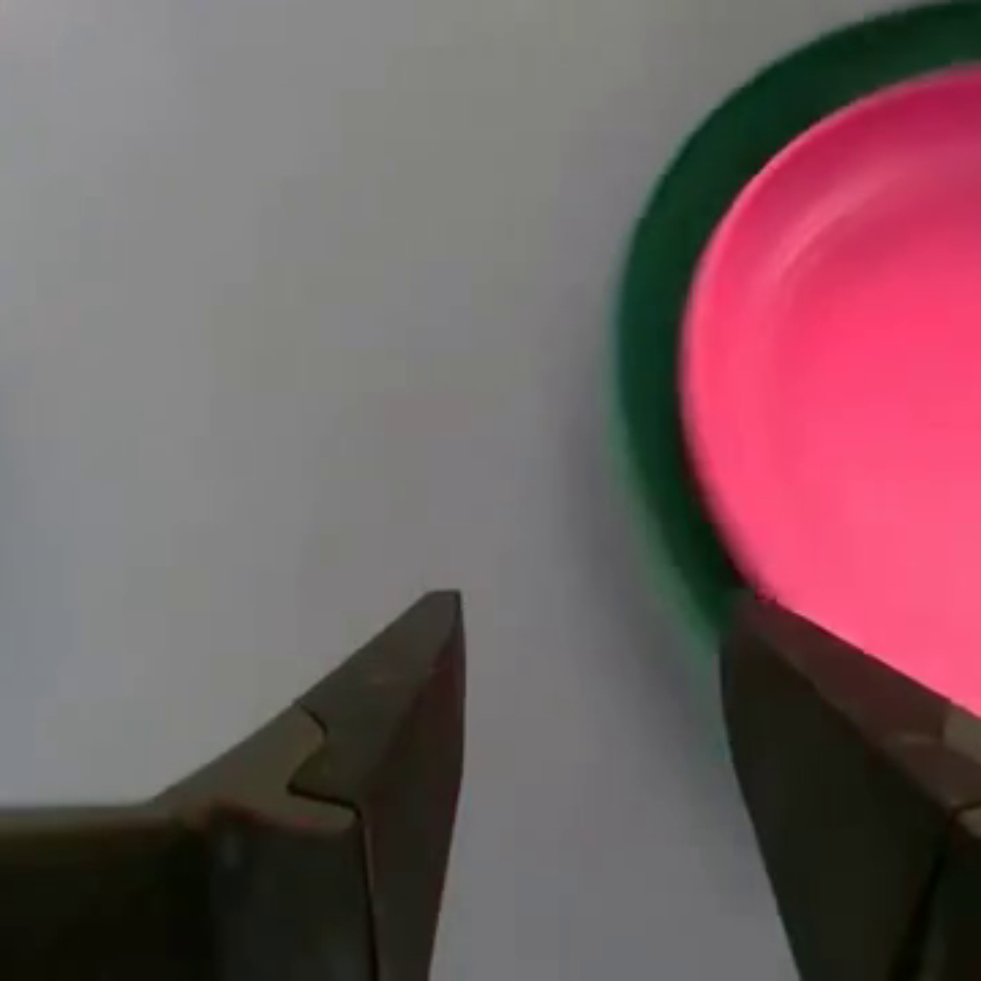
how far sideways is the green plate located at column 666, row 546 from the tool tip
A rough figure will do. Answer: right 2 cm
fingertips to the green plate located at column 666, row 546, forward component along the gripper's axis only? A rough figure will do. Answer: about 8 cm
